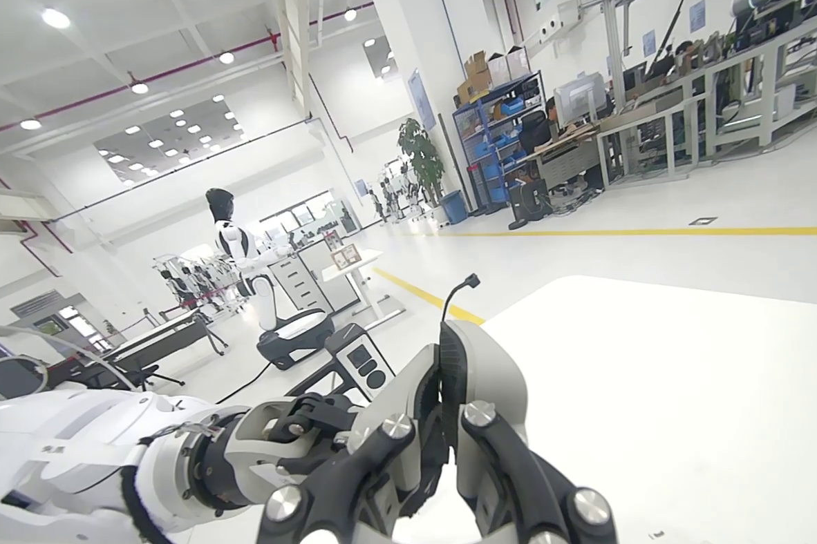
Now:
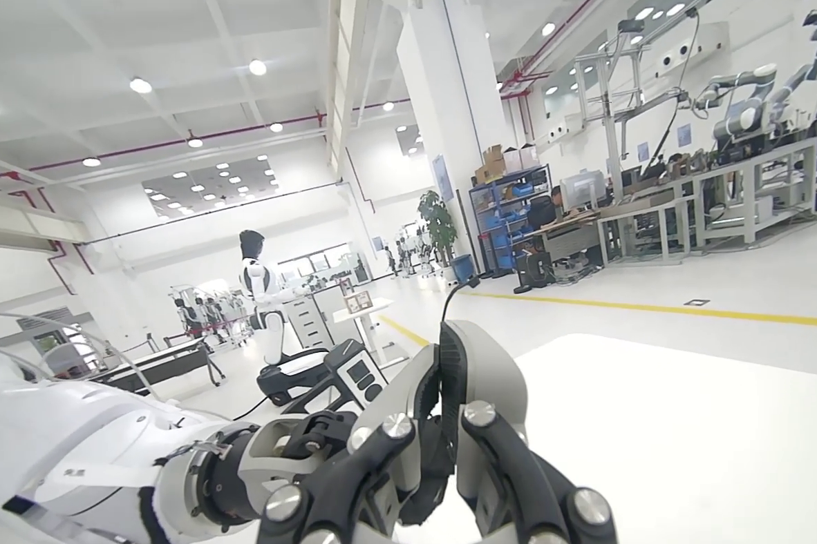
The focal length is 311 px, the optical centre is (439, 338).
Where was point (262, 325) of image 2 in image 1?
[251, 291]
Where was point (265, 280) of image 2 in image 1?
[244, 243]
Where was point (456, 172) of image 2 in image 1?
[436, 92]
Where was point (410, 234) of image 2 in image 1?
[395, 173]
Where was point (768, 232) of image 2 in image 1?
[787, 131]
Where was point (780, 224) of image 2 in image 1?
[801, 119]
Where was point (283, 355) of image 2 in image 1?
[278, 320]
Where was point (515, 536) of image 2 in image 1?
on the gripper
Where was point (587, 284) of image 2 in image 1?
[586, 212]
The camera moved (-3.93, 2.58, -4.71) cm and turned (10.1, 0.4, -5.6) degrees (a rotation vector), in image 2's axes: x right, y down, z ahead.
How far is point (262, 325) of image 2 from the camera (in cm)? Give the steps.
Match in image 1: (251, 291)
Lens distortion: small
Corrected for the turn = (251, 291) rotated by (-10.1, -0.4, 5.6) degrees = (254, 328)
Disparity in x = 254 - 262 = -8 px, too small to triangulate
Estimated depth ≈ 276.2 cm
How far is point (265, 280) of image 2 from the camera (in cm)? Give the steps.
Match in image 1: (244, 243)
Lens distortion: small
Corrected for the turn = (244, 243) rotated by (-10.1, -0.4, 5.6) degrees = (256, 282)
Disparity in x = 256 - 265 = -9 px, too small to triangulate
Estimated depth ≈ 260.7 cm
